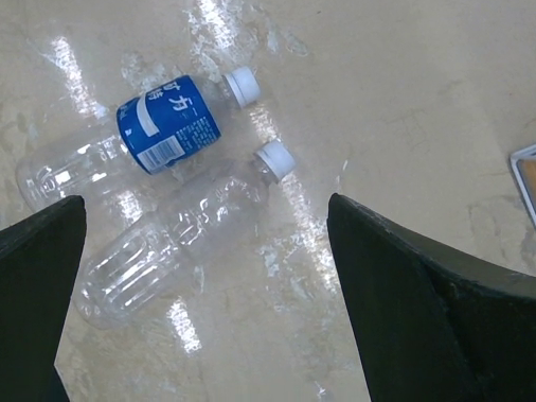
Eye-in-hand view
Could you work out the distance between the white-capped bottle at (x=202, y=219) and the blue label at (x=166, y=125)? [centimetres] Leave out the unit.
8.3

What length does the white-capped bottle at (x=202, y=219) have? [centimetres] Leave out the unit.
21.1

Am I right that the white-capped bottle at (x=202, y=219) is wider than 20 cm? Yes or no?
No

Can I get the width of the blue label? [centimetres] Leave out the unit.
6.9

